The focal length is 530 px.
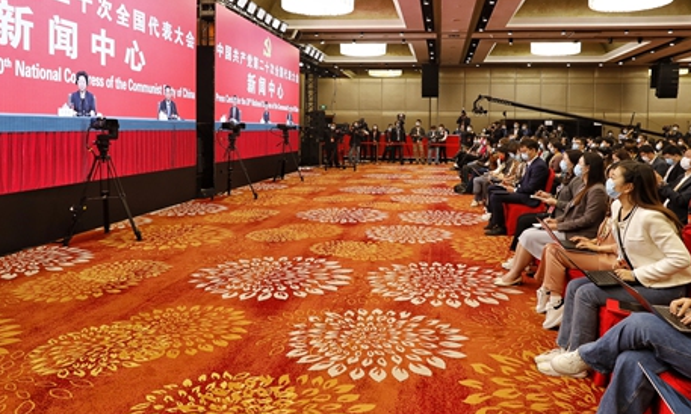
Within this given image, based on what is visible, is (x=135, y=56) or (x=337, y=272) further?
(x=135, y=56)

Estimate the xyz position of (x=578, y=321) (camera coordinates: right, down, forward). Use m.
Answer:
(1.22, 0.58, 2.75)

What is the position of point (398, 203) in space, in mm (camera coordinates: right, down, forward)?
(890, -86, 8674)

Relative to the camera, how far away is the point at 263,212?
7.73 metres

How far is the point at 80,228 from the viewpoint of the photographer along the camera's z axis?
6.24 meters

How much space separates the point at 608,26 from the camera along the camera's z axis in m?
12.9

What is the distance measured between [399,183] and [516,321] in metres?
8.38

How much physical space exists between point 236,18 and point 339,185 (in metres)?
3.96

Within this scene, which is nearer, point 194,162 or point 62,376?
point 62,376

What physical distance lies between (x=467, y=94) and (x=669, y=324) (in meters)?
20.8

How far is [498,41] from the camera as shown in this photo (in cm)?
1496

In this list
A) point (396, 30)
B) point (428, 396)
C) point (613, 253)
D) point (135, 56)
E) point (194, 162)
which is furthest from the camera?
point (396, 30)

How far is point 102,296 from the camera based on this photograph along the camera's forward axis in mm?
4005

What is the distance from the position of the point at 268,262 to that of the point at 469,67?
18.2 metres

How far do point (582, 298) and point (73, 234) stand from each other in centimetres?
540

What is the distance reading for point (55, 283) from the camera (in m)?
4.33

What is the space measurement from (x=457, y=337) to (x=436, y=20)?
1050 cm

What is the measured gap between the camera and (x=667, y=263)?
2576mm

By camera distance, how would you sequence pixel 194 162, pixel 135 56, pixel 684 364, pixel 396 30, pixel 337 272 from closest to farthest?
pixel 684 364, pixel 337 272, pixel 135 56, pixel 194 162, pixel 396 30

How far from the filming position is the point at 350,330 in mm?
3369

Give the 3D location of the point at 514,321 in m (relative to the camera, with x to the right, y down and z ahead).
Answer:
(1.11, 0.73, 3.47)

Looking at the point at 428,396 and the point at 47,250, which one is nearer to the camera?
the point at 428,396

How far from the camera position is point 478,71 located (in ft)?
70.3
